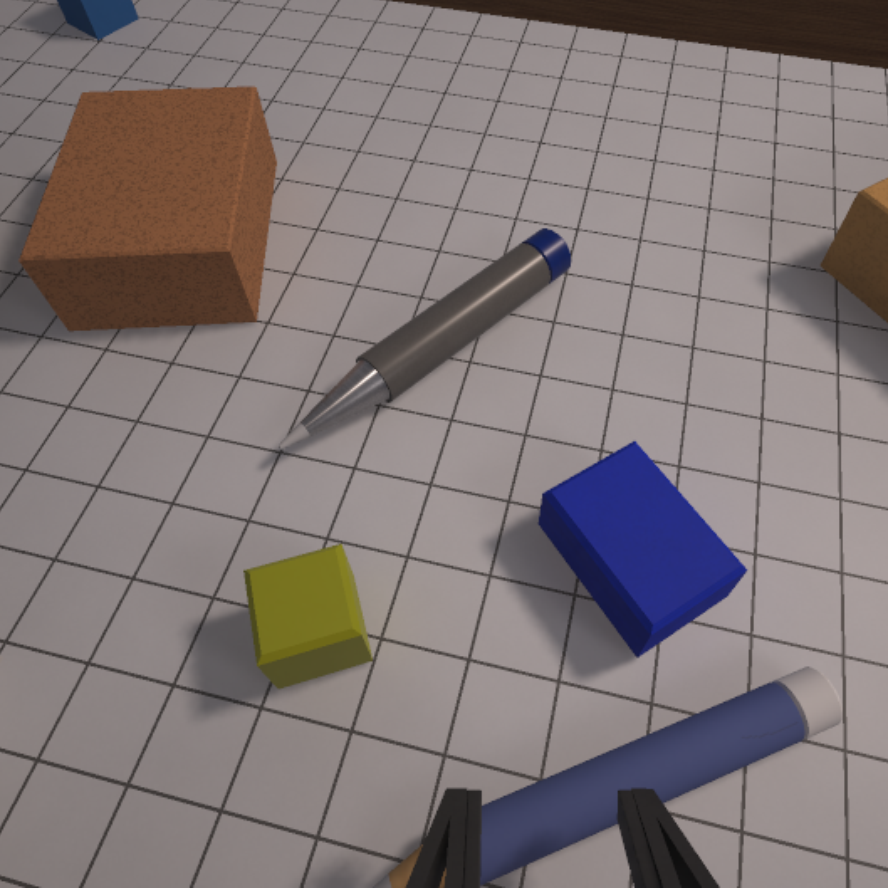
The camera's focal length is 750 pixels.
Before grasping the block at x=94, y=5, should you move the gripper right? Reply YES or NO. -> NO.
Before grasping the box at x=156, y=210, should you move the gripper right? Reply YES or NO. -> NO.
Before grasping the block at x=638, y=548, should you move the gripper right? Reply YES or NO. -> YES.
Before grasping the marker at x=438, y=331, should you move the gripper right? Reply YES or NO. -> NO.
Before grasping the marker at x=647, y=764, should you move the gripper right? Reply YES or NO. -> YES.
Before grasping the cube at x=306, y=616, should you move the gripper right? Reply YES or NO. -> NO.
How does the arm need to move the fingertips, in the gripper frame, to reach pixel x=383, y=44? (in mm) Use a full sentence. -> In the end effector's own frame, reaching pixel x=383, y=44 takes a move of 53 millimetres left, 194 millimetres up and 204 millimetres forward.
With a tolerance of 40 millimetres, is the gripper pointed at pixel x=49, y=705? Reply YES or NO. -> NO.
